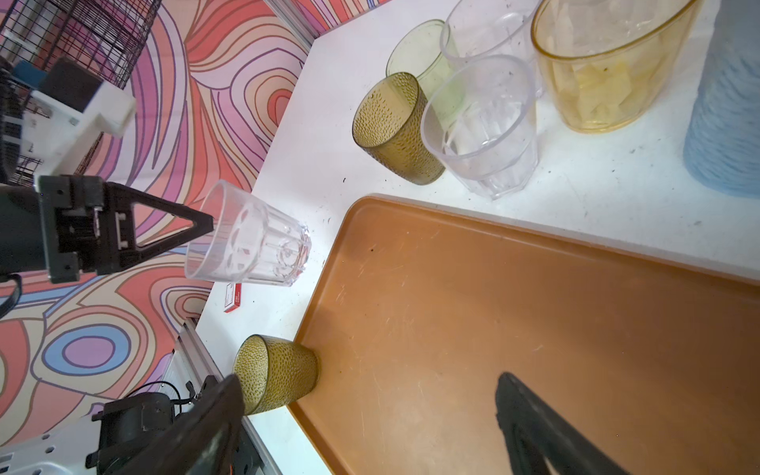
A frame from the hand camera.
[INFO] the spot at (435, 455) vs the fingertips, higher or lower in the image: Lower.
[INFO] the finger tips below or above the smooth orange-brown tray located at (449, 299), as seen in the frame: Below.
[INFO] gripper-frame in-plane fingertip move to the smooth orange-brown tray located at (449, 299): 8.4 cm right / 7.6 cm down.
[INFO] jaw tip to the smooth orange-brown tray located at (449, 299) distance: 17.9 cm.
